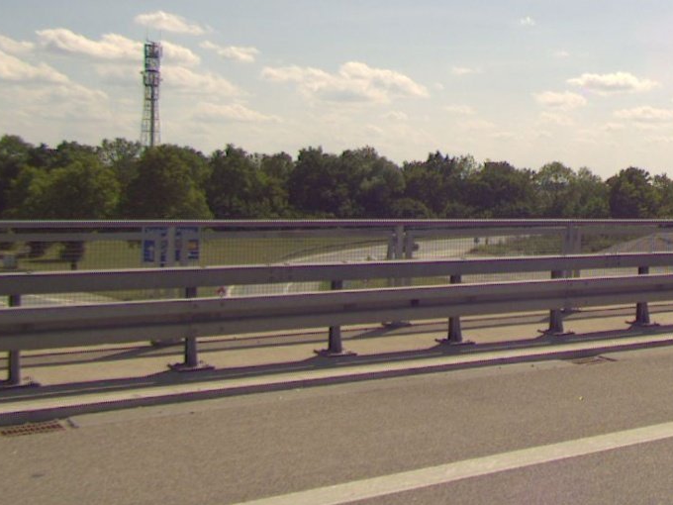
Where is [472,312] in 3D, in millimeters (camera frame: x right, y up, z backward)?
(1342, -570, -9622)

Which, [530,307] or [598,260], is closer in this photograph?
[530,307]

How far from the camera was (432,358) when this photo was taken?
358 inches

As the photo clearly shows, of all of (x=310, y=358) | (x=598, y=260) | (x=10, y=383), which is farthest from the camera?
(x=598, y=260)

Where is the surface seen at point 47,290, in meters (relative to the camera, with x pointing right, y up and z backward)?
(-2.13, -0.26, -8.14)

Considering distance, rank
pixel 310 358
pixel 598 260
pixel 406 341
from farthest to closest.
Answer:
pixel 598 260 → pixel 406 341 → pixel 310 358

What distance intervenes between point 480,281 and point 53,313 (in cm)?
496

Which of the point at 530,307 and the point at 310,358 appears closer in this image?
the point at 310,358

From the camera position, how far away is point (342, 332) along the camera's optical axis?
10330mm

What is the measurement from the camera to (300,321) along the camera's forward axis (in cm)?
883

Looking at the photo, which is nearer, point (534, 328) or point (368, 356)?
point (368, 356)

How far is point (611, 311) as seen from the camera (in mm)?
11862

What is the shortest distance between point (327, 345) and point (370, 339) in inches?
22.0

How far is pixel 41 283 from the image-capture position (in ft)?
26.6

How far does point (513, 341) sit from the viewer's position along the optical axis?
1001cm

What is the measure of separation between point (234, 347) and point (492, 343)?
249 centimetres

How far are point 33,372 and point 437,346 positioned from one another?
3512mm

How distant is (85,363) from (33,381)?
826 mm

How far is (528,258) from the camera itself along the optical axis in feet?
33.4

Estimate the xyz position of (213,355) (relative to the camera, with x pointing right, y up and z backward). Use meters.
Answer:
(-1.03, -0.87, -9.19)

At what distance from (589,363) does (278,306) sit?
9.58 feet

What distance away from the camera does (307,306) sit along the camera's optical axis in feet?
29.1

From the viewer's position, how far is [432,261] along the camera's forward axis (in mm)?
9662
